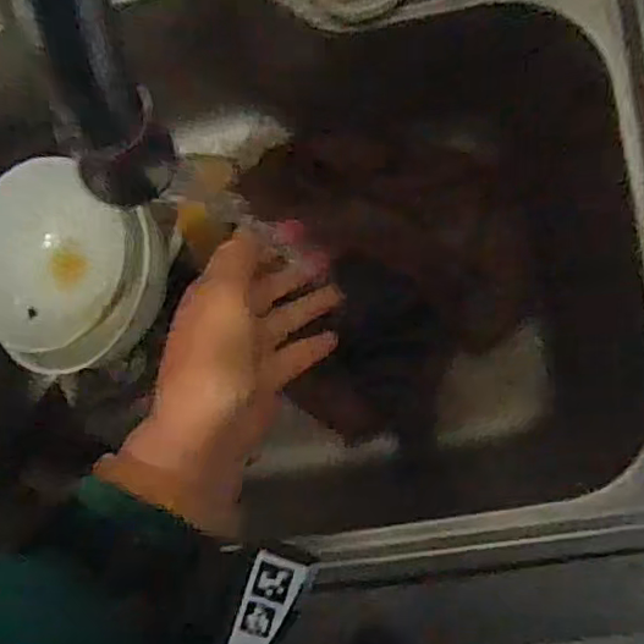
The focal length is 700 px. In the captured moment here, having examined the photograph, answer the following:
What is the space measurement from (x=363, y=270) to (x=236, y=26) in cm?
23.2

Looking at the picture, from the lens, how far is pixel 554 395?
597 millimetres

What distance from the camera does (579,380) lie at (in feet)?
1.930

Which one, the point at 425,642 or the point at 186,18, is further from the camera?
the point at 186,18

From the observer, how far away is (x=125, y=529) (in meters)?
0.314

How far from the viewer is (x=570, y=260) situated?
59.6 centimetres

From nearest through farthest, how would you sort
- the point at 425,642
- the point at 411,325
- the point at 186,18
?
1. the point at 425,642
2. the point at 186,18
3. the point at 411,325

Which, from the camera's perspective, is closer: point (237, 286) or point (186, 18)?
point (237, 286)

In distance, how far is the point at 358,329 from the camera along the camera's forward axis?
0.652m

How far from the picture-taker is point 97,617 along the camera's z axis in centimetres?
29.6

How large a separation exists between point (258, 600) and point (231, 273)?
0.154 m

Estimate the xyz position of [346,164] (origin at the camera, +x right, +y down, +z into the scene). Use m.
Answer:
(0.021, -0.139, 0.635)

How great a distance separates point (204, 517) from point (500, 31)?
453mm

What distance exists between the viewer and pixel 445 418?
2.049ft

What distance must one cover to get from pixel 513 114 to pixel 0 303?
48.1cm

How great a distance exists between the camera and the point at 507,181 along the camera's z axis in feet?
1.993

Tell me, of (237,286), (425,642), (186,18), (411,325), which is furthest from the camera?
(411,325)

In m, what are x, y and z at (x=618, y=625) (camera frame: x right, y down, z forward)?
(0.181, 0.186, 0.427)

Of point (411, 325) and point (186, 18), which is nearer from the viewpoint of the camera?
point (186, 18)

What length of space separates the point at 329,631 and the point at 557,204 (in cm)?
38.9

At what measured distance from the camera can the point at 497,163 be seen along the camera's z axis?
0.606 metres

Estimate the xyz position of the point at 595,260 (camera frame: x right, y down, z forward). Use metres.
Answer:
(0.223, -0.049, 0.587)

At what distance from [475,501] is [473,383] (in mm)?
103
